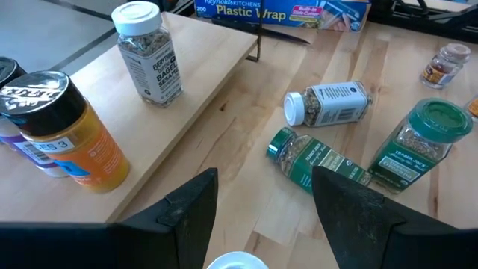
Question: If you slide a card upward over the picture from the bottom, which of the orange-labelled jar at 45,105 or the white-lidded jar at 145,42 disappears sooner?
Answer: the orange-labelled jar

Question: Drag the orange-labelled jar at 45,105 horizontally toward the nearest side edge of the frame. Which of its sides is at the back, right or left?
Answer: right

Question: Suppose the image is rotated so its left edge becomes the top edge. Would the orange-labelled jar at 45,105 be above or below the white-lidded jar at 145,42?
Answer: above

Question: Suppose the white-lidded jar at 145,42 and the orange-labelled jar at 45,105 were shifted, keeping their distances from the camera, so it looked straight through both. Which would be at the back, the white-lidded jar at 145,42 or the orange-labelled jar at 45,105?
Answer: the white-lidded jar

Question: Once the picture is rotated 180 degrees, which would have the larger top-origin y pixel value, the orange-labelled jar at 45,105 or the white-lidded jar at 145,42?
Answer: the white-lidded jar

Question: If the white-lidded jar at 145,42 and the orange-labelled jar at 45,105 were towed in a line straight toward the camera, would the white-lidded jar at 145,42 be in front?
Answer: no

